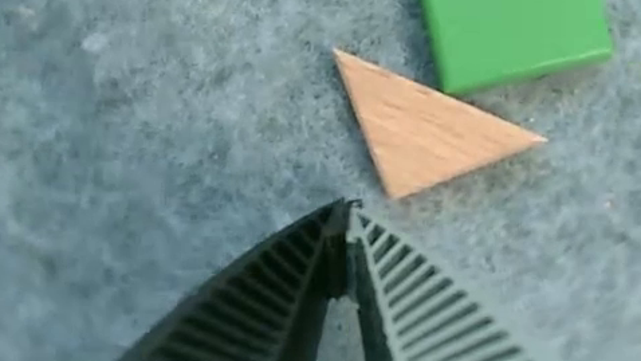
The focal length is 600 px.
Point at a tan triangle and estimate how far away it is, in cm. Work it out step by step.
Position in the image: (428, 137)
Edge pixels: (396, 197), (440, 92)
Size in pixels = √((440 - 396)² + (197 - 92)²) = 114 px
Real size ≈ 2.4 cm
Distance = focal length · real size / size in pixels = 600 · 2.4 / 114 = 12.6 cm
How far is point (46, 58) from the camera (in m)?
0.141
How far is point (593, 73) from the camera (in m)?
0.133
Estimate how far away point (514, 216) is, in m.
0.133
